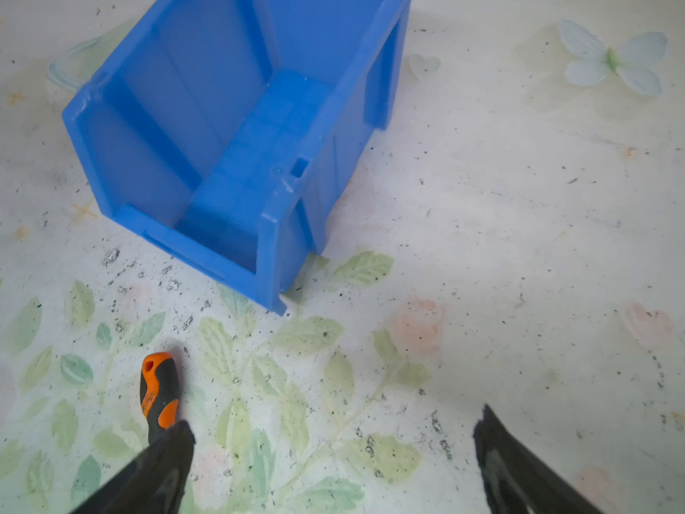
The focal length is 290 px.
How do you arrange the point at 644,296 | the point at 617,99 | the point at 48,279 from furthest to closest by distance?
the point at 617,99 > the point at 48,279 > the point at 644,296

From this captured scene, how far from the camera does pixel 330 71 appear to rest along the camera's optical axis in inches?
11.77

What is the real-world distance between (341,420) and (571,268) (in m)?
0.222

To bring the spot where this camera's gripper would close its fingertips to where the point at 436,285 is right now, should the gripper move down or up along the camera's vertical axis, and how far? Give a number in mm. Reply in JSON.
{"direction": "up", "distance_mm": 31}

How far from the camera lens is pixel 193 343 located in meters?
0.239

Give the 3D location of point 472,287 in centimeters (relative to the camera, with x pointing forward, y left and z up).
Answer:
(24.4, -10.9, -2.5)

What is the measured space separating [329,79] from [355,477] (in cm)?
34.1

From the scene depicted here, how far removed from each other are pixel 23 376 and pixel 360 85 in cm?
34.9

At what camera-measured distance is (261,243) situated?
15.6cm

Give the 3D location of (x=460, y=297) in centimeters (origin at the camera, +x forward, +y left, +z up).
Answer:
(24.2, -9.8, -3.2)

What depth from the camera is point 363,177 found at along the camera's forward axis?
0.915ft

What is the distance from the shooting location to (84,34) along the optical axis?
0.357 m

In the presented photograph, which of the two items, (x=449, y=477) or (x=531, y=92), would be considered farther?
(x=531, y=92)

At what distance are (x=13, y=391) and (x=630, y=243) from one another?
0.536m

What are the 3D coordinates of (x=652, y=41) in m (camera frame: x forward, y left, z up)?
(0.312, -0.314, 0.205)

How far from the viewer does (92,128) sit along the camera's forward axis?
178mm

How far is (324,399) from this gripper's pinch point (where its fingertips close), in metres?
0.140

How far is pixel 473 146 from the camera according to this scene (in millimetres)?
285

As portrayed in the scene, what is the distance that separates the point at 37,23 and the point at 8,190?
0.745ft

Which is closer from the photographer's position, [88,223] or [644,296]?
[644,296]

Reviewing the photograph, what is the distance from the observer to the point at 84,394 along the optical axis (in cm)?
22.9

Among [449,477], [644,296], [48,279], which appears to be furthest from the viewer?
[48,279]

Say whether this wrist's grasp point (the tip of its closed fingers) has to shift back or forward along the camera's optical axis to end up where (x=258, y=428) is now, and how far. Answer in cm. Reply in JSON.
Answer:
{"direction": "forward", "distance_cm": 12.5}

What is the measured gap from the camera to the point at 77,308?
252mm

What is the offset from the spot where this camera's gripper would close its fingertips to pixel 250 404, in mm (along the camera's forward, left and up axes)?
(131, 70, -55)

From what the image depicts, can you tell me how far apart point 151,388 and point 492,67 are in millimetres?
418

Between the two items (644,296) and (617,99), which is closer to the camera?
(644,296)
